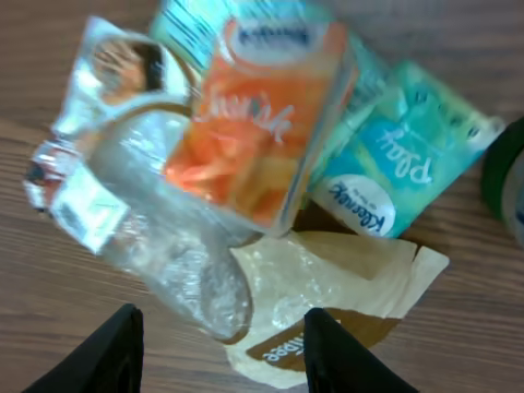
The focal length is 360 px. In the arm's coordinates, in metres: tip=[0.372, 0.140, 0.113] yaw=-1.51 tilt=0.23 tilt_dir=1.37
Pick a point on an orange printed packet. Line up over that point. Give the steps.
Orange printed packet: pixel (252, 130)
Going straight down, the gripper lands at: (280, 185)
Offset right in the picture: about -0.003 m
Offset up in the picture: about 0.043 m
Picture right, in the arm's axes = (cos(yaw), sin(yaw)) = (cos(-1.51), sin(-1.51)) = (0.061, -0.998)
Picture up, in the arm's axes = (-sin(yaw), cos(yaw)) = (0.998, 0.061)
Move = offset right * picture right + offset up * picture up = -0.003 * (0.061, -0.998) + 0.043 * (0.998, 0.061) = (0.043, 0.006) m
Goal = tip + move = (0.372, 0.140) + (0.043, 0.006) = (0.415, 0.146) m
Distance to move = sqrt(0.043^2 + 0.006^2) = 0.043 m
Lined up already (within 0.02 m)? 0.043 >= 0.02, so no
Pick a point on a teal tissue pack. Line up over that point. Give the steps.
Teal tissue pack: pixel (400, 164)
Going straight down, the gripper lands at: (280, 185)
Offset right in the picture: about 0.055 m
Offset up in the picture: about 0.024 m
Picture right, in the arm's axes = (cos(yaw), sin(yaw)) = (cos(-1.51), sin(-1.51)) = (0.061, -0.998)
Picture up, in the arm's axes = (-sin(yaw), cos(yaw)) = (0.998, 0.061)
Move = offset right * picture right + offset up * picture up = 0.055 * (0.061, -0.998) + 0.024 * (0.998, 0.061) = (0.027, -0.053) m
Goal = tip + move = (0.372, 0.140) + (0.027, -0.053) = (0.399, 0.087) m
Distance to move = sqrt(0.027^2 + (-0.053)^2) = 0.059 m
Lined up already (within 0.02 m)? 0.059 >= 0.02, so no
